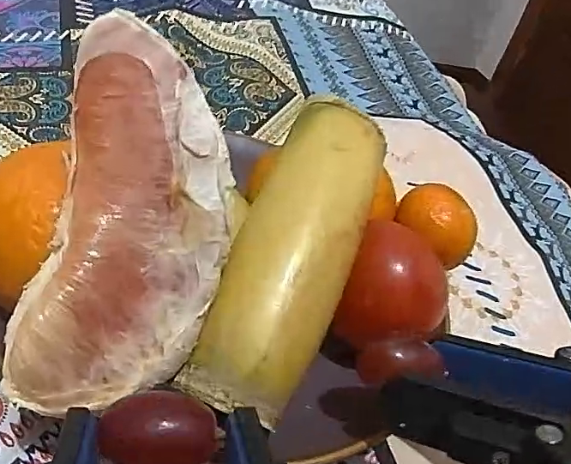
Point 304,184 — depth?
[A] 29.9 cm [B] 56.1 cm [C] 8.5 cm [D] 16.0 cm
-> D
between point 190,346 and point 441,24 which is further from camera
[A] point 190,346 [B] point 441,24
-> B
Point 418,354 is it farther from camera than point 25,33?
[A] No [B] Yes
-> A
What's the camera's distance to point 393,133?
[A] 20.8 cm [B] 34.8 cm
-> B
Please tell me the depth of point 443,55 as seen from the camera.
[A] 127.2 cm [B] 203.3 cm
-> B
